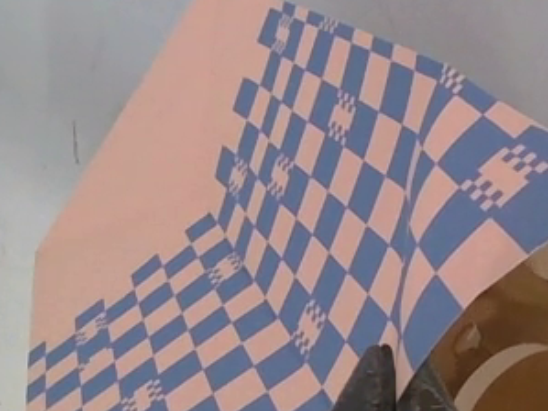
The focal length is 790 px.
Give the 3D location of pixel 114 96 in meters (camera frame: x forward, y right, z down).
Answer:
(0.493, -0.091, -0.063)

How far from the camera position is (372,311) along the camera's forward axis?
0.160 meters

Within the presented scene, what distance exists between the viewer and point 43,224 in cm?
47.3

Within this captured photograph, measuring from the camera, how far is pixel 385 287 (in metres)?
0.159

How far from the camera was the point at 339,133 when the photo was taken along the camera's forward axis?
201mm

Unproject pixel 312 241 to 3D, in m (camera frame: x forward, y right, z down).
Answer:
(0.198, 0.010, 0.009)

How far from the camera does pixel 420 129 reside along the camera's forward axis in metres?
0.168

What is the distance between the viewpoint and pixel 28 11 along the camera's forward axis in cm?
50.0

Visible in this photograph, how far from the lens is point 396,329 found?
0.148m

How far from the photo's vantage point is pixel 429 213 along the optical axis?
0.499 feet

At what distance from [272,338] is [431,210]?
0.064 m

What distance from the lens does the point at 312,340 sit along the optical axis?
0.593 feet

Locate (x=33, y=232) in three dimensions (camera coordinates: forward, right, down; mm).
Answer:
(472, -132, 16)
